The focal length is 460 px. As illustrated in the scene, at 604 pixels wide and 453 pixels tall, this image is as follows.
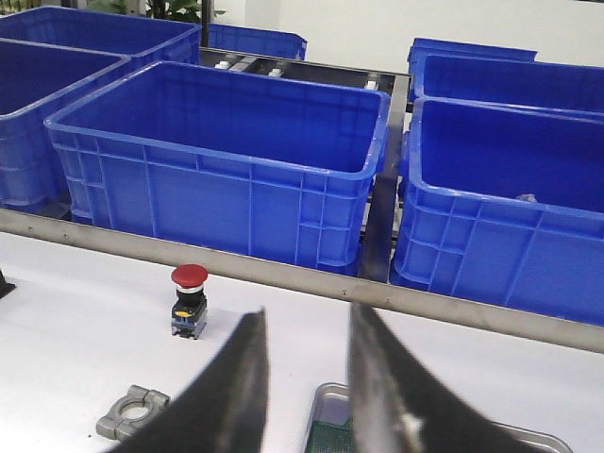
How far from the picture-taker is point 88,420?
412mm

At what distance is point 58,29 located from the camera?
1178 mm

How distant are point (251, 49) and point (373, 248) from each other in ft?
5.45

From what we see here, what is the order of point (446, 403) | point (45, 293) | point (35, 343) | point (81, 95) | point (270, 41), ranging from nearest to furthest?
1. point (446, 403)
2. point (35, 343)
3. point (45, 293)
4. point (81, 95)
5. point (270, 41)

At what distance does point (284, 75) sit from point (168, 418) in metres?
1.41

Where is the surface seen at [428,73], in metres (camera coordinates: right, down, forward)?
(0.283, -0.311, 1.020)

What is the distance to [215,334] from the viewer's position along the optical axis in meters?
0.53

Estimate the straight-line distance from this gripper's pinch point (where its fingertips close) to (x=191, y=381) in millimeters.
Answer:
385

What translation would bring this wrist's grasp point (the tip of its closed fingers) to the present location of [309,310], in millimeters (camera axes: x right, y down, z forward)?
(10, 87, 467)

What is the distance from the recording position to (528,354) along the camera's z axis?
1.793 feet

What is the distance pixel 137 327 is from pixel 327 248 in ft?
0.80

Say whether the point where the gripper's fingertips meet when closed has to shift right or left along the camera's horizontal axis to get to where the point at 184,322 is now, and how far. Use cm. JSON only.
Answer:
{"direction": "left", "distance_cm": 12.8}

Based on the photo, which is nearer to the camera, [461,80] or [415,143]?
[415,143]

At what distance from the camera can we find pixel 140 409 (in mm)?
425

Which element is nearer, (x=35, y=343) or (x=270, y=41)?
(x=35, y=343)

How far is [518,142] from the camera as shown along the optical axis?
0.76 metres

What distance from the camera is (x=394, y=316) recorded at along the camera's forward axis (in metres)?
0.59

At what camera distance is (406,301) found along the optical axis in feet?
1.94

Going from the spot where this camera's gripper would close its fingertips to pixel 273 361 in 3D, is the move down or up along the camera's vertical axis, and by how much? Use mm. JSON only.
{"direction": "down", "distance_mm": 124}

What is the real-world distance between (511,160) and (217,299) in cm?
53.0

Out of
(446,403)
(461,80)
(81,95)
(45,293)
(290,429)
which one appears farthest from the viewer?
(461,80)

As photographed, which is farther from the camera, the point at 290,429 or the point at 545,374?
the point at 545,374

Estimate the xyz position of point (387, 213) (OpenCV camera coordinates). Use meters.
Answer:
(0.138, -0.003, 0.725)

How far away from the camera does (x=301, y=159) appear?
2.818ft

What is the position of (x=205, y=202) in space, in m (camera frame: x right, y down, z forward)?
(-0.121, -0.017, 0.600)

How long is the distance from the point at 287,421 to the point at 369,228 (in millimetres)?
328
